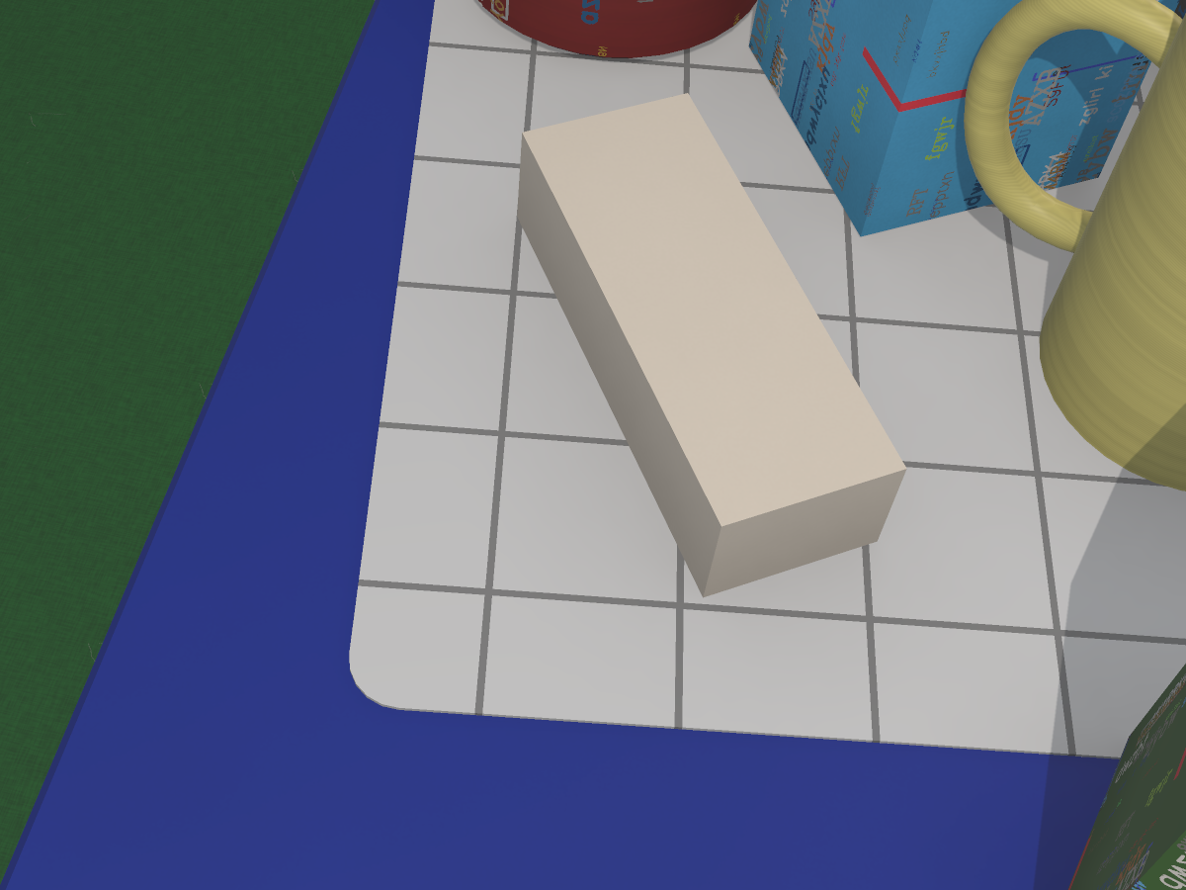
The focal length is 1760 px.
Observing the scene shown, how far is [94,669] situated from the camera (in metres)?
0.350

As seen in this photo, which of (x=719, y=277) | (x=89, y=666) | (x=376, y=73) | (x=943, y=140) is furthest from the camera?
(x=89, y=666)

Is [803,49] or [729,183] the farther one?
[803,49]

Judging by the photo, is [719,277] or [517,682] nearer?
[517,682]

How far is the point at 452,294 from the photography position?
0.407 meters

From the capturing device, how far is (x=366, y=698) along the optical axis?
0.350 meters

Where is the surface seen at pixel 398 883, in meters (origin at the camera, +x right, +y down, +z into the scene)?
(-0.036, 0.082, 0.329)

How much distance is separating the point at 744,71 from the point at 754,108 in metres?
0.013

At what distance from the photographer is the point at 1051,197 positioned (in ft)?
1.312

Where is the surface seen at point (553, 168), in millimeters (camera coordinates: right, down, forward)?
(-9, -62, 393)

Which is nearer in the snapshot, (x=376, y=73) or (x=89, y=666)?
(x=376, y=73)

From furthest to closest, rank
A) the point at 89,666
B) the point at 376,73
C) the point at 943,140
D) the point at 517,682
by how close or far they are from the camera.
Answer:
the point at 89,666, the point at 376,73, the point at 943,140, the point at 517,682

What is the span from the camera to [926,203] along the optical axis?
424 millimetres

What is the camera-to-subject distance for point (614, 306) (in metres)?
0.372

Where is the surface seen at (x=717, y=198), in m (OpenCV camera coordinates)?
(0.028, -0.055, 0.392)

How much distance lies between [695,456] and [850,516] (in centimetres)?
3.6

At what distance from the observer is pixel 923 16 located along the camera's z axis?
1.212ft

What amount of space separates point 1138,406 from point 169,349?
105.2 centimetres

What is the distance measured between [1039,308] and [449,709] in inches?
6.85

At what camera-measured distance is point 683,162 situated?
397 mm

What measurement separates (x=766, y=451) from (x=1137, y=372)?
0.084 m

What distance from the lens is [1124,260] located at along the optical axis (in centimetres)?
36.2

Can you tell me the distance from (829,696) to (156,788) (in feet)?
0.439
